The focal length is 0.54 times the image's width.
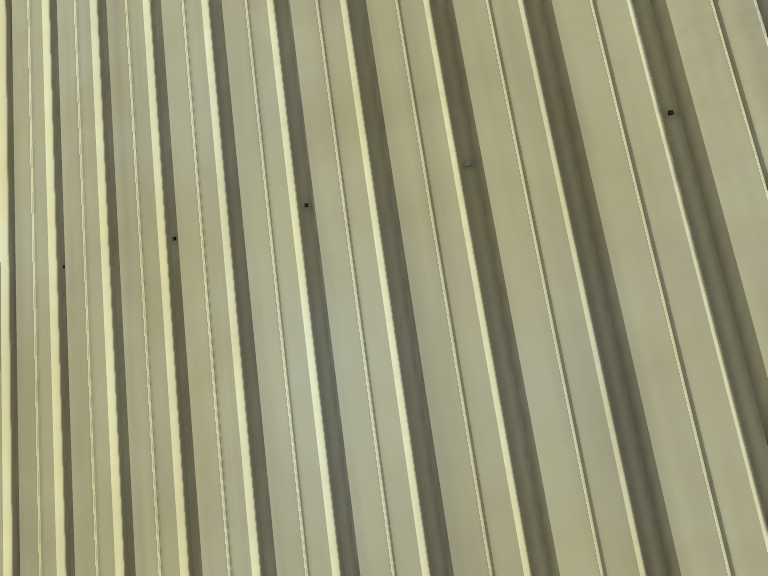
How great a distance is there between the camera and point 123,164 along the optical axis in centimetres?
112.6

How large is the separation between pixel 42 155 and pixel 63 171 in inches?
4.08

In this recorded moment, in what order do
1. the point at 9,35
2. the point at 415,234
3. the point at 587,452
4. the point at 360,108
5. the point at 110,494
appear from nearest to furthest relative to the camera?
the point at 587,452 < the point at 415,234 < the point at 360,108 < the point at 110,494 < the point at 9,35

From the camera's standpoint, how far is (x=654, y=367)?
730mm

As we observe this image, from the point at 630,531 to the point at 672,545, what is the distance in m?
0.06

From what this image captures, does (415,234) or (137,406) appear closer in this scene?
(415,234)

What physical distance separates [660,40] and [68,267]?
1462 millimetres

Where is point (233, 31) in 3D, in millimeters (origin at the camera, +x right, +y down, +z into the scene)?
(-375, -639, 1066)

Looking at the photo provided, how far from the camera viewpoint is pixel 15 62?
1.29 m

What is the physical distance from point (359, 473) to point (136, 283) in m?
0.72

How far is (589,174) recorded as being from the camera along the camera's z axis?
2.605 ft

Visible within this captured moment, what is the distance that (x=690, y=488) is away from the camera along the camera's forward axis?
2.290ft

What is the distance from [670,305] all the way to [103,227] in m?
1.31

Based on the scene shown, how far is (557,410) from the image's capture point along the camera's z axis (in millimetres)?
767

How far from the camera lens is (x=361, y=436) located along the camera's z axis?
86.6 cm

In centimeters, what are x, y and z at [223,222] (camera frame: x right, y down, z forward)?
(-38.3, -15.6, 102.2)

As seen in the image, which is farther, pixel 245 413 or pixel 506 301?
pixel 245 413

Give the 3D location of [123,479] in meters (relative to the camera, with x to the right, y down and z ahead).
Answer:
(-0.638, 0.469, 1.047)

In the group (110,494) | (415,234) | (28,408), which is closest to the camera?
(415,234)

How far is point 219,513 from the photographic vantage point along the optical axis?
94.0cm

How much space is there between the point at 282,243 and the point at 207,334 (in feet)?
0.92

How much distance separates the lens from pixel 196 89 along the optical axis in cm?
108.1

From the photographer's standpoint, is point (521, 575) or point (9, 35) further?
point (9, 35)
